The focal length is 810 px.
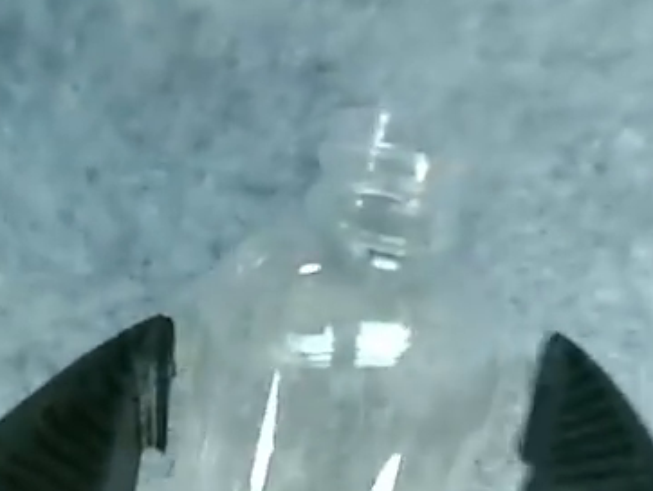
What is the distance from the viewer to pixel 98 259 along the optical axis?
0.425 feet

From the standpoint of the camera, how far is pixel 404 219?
5.07 inches

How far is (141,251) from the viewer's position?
0.425 ft

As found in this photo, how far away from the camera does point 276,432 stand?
139 millimetres

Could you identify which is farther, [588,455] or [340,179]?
[340,179]

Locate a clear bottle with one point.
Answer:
(350,367)

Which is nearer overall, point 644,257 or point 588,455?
point 588,455

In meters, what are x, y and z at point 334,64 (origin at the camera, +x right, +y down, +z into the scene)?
(0.001, -0.026, 0.118)

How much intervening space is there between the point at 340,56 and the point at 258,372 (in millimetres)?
53

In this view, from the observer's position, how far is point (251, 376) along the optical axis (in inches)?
5.30

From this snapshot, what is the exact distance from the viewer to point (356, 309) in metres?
0.13

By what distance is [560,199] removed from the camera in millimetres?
129

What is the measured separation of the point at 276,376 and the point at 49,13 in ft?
0.22

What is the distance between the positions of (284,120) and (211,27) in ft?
0.06

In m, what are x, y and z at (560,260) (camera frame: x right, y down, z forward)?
(0.037, 0.002, 0.134)

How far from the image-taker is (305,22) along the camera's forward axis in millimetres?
115

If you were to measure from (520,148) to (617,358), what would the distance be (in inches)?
1.66
